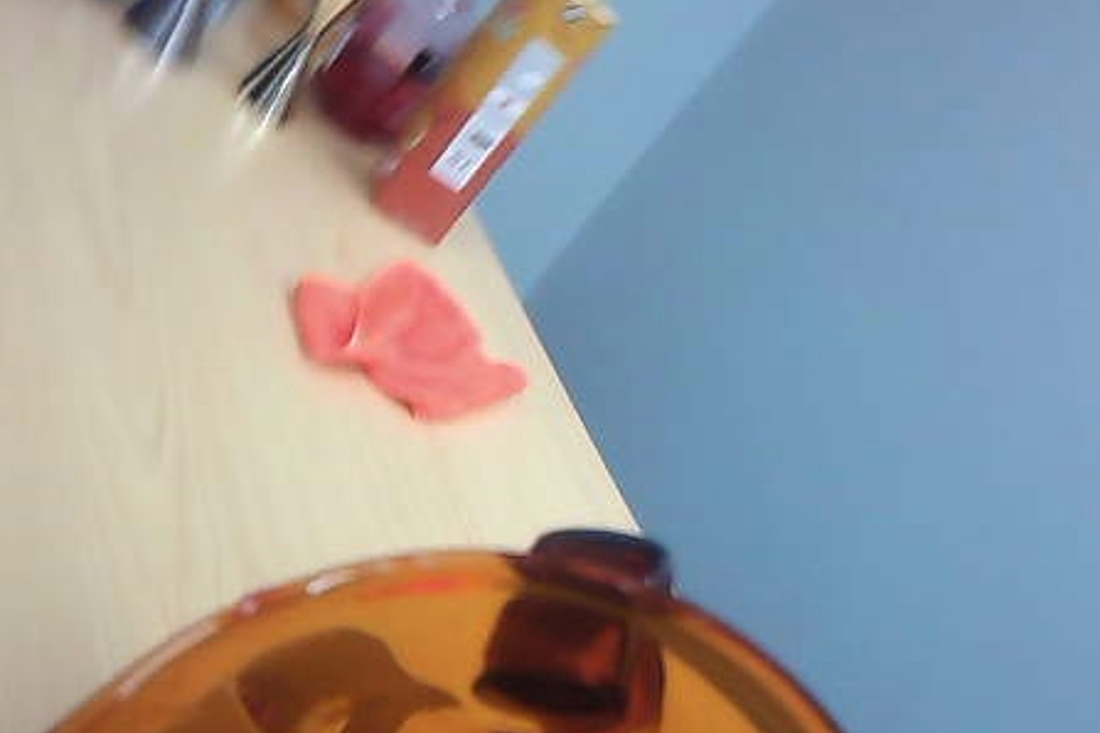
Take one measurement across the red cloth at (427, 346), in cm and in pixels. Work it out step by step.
Actual span ≈ 16.5 cm
Opposite edges: (304, 279), (512, 393)
Span in pixels = √((512 − 304)² + (393 − 279)²) = 237 px
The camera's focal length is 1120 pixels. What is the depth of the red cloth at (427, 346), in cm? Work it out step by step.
Distance from the camera = focal length × actual span ÷ span in pixels = 1120 × 16.5 ÷ 237 = 78.0 cm
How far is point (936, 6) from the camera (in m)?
2.069
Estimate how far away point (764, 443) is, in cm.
208.4
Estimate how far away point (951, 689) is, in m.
1.722
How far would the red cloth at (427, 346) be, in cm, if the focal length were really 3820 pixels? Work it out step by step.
Distance from the camera = focal length × actual span ÷ span in pixels = 3820 × 16.5 ÷ 237 = 265.9 cm
